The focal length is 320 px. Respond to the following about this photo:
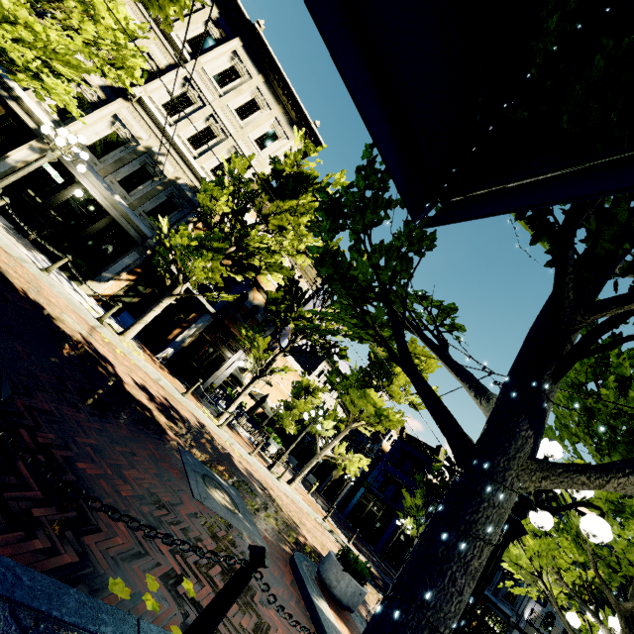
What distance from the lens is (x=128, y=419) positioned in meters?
5.74

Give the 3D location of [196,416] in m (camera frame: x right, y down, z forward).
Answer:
(-4.48, 3.70, 11.80)

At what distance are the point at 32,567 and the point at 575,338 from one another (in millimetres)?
3920

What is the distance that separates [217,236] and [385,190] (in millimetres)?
9908

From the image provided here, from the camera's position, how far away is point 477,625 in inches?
850

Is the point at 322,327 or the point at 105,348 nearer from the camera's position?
the point at 105,348

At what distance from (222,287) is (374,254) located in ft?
49.8

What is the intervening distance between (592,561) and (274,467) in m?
12.6

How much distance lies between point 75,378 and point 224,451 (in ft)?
21.1

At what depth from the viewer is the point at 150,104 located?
13.8 metres

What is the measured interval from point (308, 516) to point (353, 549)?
17.5 ft

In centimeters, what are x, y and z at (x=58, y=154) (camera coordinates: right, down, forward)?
(-793, -501, 974)

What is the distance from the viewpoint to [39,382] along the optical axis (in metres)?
4.17

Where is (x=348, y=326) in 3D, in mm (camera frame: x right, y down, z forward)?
(361, 109, 3670)

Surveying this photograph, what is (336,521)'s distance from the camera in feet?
77.4

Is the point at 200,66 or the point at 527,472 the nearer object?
the point at 527,472

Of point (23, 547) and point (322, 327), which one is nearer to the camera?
point (23, 547)

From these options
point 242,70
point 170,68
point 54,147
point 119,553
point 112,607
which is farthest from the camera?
point 242,70

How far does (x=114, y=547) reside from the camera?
2.83 m

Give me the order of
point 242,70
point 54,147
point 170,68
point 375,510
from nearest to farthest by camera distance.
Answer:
point 54,147 → point 170,68 → point 242,70 → point 375,510

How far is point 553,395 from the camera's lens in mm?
1956

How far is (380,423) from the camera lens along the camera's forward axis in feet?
51.3

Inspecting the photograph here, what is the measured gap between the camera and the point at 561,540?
261 inches
